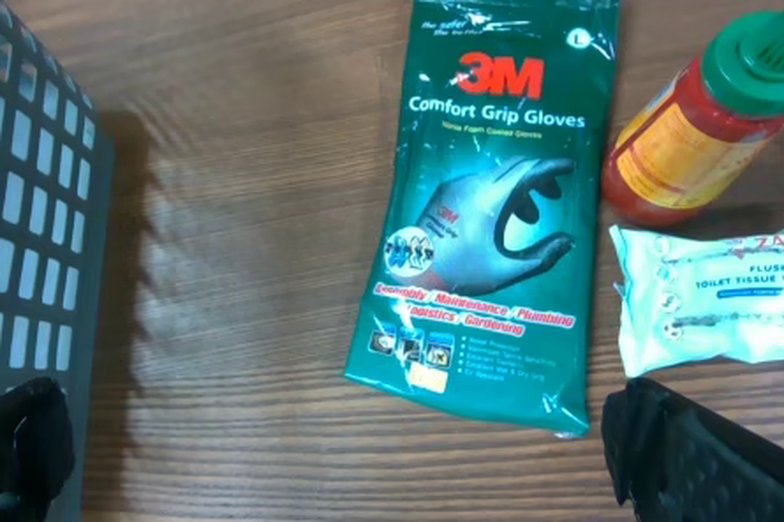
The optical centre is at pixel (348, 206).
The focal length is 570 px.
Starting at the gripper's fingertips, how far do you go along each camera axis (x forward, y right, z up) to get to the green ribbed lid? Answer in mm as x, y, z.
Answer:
[117, 157, 87]
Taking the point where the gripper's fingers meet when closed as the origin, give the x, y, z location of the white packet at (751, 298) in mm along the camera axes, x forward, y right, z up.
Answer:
[202, 213, -15]
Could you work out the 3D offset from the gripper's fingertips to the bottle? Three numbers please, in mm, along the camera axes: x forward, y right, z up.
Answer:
[157, 155, 65]
